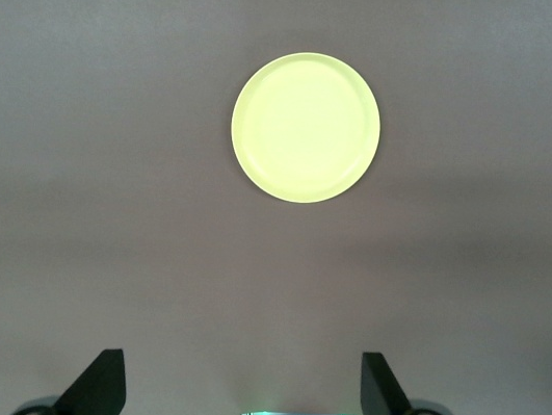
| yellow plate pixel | column 306, row 127 |
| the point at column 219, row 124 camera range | 52.0 cm |
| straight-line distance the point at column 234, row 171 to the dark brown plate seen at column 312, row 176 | not in view |
